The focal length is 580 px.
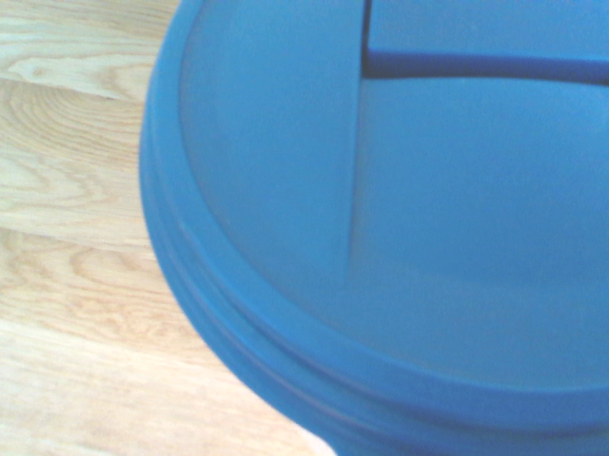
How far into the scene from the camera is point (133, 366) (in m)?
0.299

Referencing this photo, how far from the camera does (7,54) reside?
390 mm

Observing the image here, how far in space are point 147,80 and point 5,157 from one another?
9.9cm

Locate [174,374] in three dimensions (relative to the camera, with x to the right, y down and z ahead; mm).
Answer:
(-67, 78, 297)

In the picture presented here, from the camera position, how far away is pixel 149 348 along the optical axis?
0.303 meters

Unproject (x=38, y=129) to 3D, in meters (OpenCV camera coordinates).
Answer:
(-0.167, -0.058, 0.363)

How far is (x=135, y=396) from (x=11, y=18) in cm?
28.1

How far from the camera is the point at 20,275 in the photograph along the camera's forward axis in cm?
32.2

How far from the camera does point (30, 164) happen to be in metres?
0.353

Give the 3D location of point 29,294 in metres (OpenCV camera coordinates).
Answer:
(-0.150, 0.039, 0.317)

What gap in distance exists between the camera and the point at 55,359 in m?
0.302

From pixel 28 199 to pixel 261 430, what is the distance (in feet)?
0.628

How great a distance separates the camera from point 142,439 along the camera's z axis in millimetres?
284

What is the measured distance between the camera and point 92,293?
317 millimetres

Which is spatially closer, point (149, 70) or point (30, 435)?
point (30, 435)

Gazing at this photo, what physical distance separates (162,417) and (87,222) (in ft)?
0.396

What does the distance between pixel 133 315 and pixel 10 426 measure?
0.078 meters

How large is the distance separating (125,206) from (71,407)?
4.45 inches

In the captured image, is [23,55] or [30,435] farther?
[23,55]

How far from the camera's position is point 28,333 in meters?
0.308

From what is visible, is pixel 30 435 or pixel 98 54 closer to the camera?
pixel 30 435
